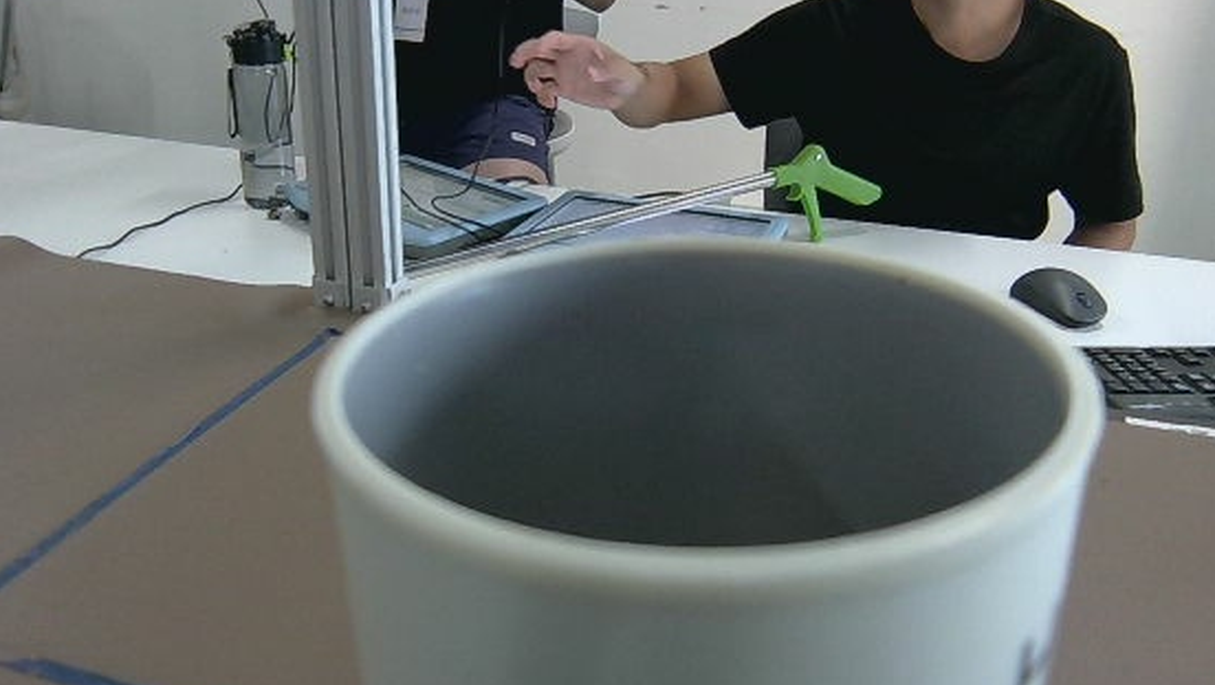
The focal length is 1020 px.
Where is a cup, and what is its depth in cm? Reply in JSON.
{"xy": [709, 516], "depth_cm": 15.7}
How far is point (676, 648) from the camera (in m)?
0.081
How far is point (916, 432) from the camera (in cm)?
13.3
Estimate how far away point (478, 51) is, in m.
1.690
